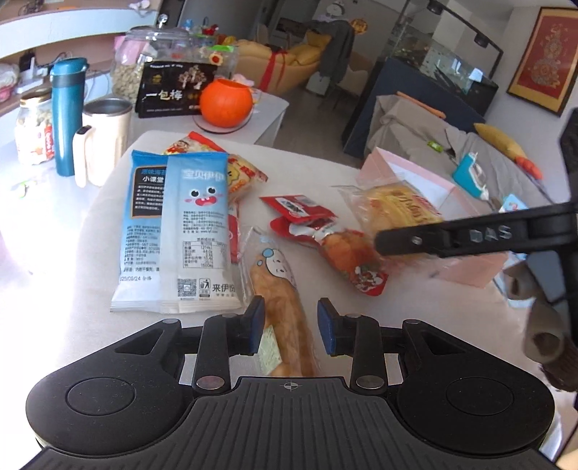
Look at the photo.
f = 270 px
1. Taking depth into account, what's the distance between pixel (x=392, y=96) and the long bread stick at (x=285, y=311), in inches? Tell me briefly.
78.3 inches or so.
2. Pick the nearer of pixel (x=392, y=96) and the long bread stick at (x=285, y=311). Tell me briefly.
That would be the long bread stick at (x=285, y=311).
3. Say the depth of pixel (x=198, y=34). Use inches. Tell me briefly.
Close to 102.6 inches.
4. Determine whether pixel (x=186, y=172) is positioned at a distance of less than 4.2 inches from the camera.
No.
